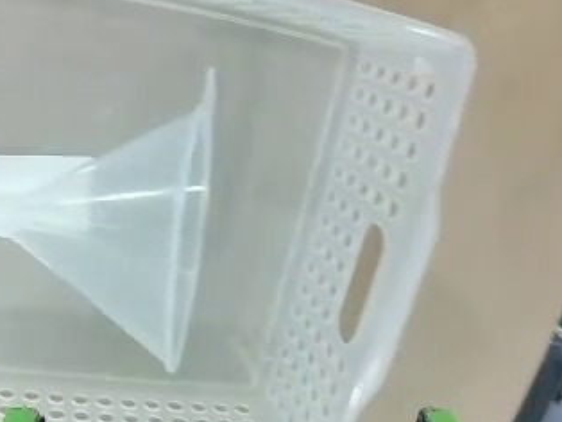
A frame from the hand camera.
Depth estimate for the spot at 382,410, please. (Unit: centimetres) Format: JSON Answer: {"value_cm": 37.2}
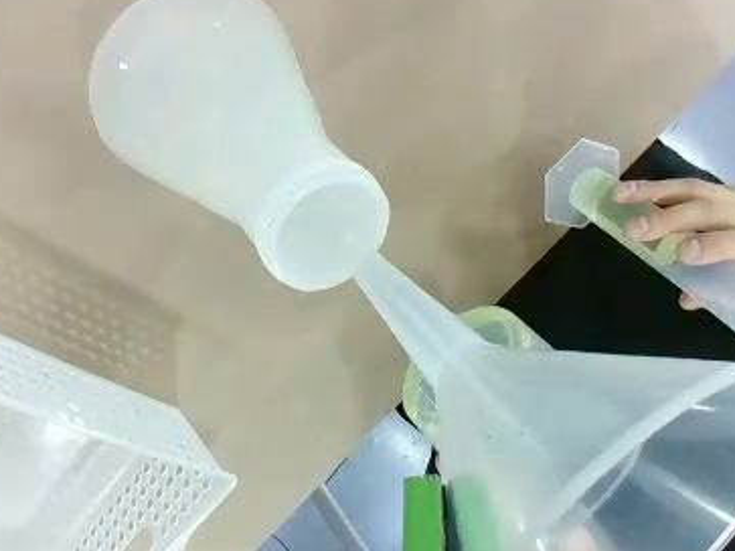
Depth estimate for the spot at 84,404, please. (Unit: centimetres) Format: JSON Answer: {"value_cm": 38.6}
